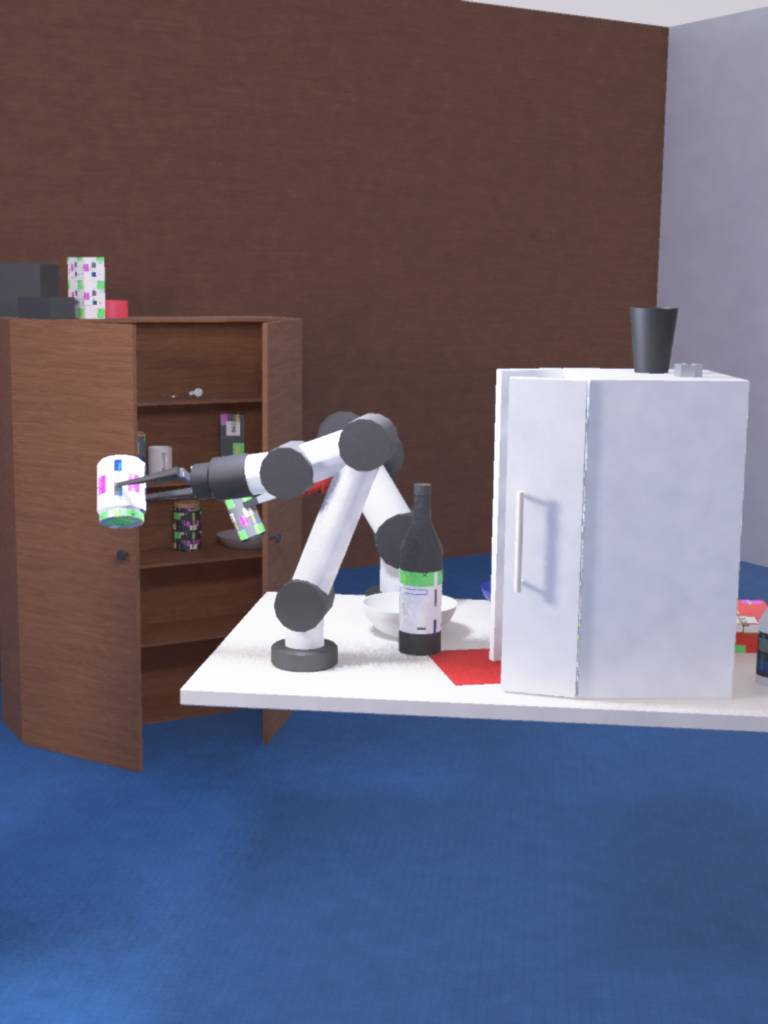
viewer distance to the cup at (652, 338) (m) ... 2.32
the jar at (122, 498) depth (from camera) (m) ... 2.41
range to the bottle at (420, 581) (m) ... 2.48
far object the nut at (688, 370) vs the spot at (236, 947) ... spot at (236, 947)
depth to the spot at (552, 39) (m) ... 6.50
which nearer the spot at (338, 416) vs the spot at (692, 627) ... spot at (692, 627)
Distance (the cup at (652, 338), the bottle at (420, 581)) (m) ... 0.58
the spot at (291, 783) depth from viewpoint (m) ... 3.68
